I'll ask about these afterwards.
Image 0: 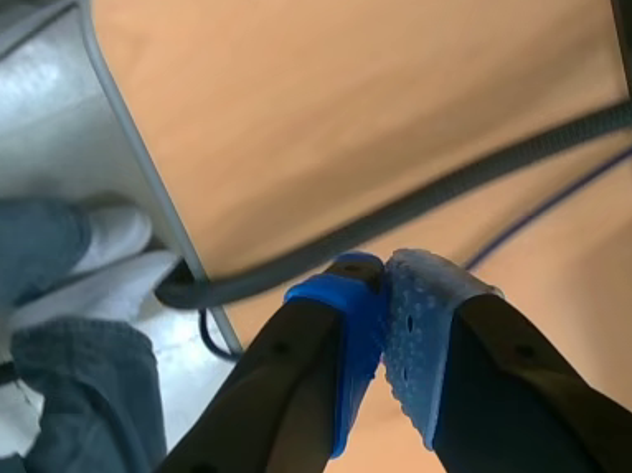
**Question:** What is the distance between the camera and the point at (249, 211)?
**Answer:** About 34 centimeters

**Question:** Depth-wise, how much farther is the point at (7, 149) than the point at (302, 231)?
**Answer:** About 70 centimeters

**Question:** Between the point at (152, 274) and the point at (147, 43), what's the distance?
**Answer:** About 80 centimeters

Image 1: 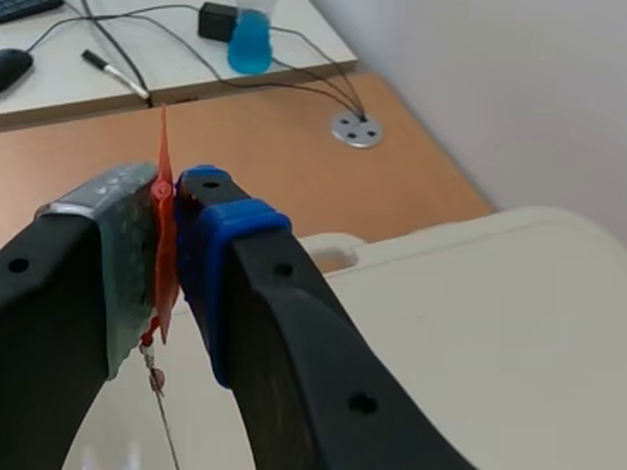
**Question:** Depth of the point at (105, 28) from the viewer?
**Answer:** About 100 centimeters

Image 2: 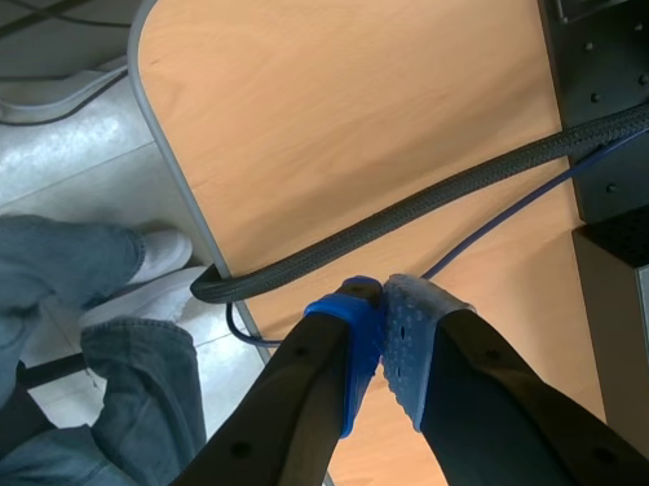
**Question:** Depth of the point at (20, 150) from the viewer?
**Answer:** About 102 centimeters

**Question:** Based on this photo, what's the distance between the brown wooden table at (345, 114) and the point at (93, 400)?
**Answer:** About 106 centimeters

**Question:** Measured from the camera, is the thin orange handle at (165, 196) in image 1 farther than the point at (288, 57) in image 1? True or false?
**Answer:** False

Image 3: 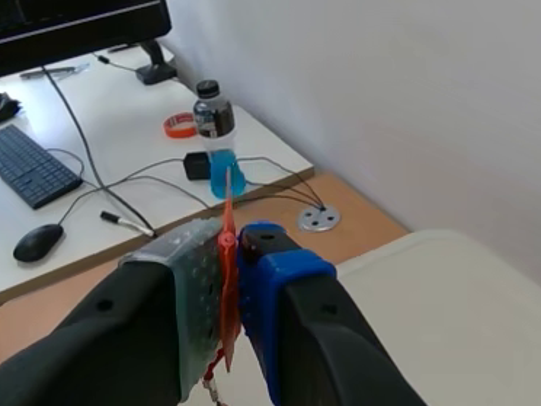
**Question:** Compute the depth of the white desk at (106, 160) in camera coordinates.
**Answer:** About 128 centimeters

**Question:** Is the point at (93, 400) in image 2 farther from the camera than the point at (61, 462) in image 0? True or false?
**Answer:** True

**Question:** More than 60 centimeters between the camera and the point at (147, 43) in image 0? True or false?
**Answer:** False

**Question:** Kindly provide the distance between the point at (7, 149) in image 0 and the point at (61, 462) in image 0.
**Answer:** About 51 centimeters

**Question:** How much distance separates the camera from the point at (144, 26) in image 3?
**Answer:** About 138 centimeters

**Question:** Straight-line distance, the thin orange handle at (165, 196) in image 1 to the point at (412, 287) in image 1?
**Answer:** About 40 centimeters

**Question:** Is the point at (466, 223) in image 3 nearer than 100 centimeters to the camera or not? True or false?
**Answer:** True

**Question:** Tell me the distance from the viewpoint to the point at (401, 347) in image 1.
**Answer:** About 47 centimeters

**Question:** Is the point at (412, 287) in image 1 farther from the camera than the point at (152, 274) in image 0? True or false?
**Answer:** False

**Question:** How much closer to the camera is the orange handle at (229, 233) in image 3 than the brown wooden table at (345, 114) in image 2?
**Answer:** 19 centimeters

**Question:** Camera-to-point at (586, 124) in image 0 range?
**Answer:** About 29 centimeters

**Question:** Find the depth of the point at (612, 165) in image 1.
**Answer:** About 73 centimeters

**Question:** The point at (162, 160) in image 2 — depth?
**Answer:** About 103 centimeters

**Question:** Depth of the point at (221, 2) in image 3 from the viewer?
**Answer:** About 135 centimeters

